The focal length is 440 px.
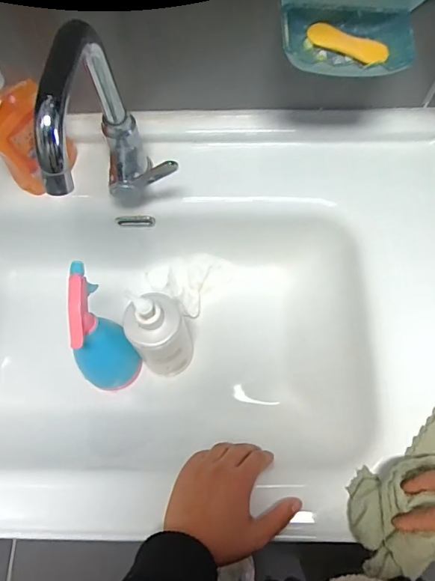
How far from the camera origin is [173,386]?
0.713 meters

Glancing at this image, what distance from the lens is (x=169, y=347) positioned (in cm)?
53.9

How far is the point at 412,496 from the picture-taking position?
0.411 metres

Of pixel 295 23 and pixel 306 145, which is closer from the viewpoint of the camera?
pixel 295 23

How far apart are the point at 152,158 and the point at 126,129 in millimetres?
100

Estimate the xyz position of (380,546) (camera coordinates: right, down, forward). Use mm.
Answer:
(148, 234, 400)

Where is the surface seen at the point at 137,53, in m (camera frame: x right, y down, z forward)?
(-0.105, -0.308, 0.571)

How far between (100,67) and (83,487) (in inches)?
22.63

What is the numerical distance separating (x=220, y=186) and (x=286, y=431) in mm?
376

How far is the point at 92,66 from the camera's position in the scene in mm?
418

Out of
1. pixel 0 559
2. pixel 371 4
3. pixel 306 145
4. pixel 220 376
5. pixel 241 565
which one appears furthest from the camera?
pixel 0 559

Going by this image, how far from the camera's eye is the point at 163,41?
0.588m

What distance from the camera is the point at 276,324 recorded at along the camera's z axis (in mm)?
650

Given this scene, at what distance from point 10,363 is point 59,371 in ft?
0.226

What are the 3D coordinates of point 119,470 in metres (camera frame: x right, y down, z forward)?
(-0.153, 0.283, 0.689)

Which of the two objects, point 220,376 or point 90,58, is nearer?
point 90,58

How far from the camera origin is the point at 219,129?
0.604m

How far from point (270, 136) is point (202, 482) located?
1.479ft

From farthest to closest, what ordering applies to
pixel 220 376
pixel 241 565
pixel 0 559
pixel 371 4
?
1. pixel 0 559
2. pixel 241 565
3. pixel 220 376
4. pixel 371 4

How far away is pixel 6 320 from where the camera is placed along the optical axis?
2.070ft

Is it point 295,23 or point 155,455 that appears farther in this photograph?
point 155,455

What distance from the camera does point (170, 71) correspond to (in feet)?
2.005

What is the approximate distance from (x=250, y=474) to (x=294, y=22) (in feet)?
1.465
